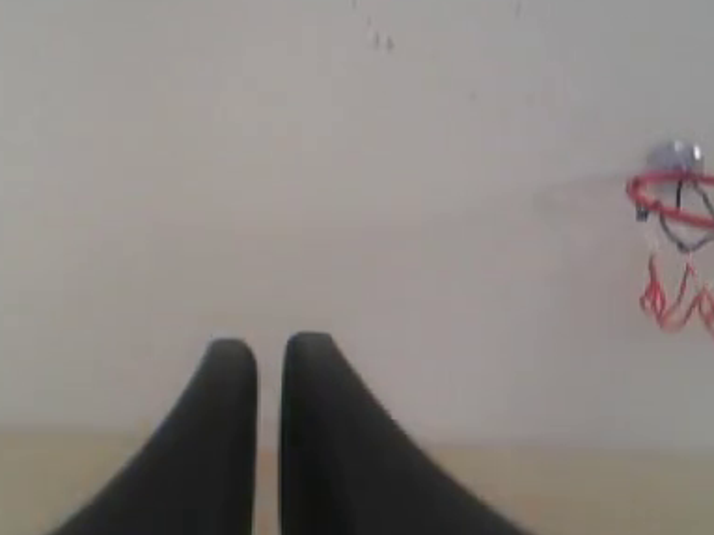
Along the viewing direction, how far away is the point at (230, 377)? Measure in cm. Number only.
10
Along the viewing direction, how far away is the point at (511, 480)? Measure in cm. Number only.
68
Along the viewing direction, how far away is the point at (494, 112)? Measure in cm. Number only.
64
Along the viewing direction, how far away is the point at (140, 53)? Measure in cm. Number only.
61
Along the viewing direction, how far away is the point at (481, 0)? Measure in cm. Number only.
62
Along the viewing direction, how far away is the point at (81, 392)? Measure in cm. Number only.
69
